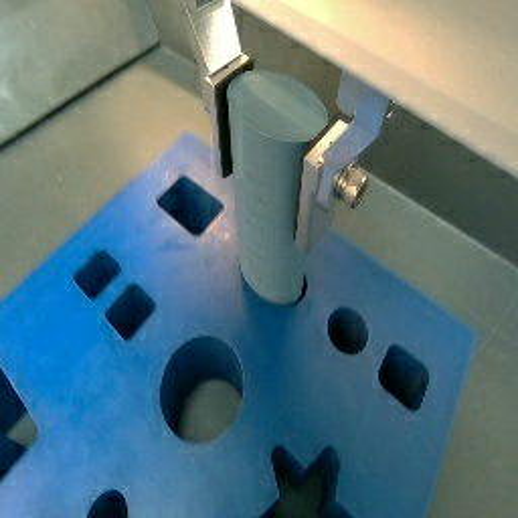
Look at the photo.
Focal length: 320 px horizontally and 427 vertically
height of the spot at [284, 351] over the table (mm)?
48 mm.
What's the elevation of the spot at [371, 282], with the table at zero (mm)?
48 mm.
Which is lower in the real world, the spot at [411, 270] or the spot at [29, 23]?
The spot at [411, 270].
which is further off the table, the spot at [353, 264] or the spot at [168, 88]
The spot at [353, 264].
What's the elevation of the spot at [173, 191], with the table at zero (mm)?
44 mm.
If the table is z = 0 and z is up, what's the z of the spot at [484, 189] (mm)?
34 mm.
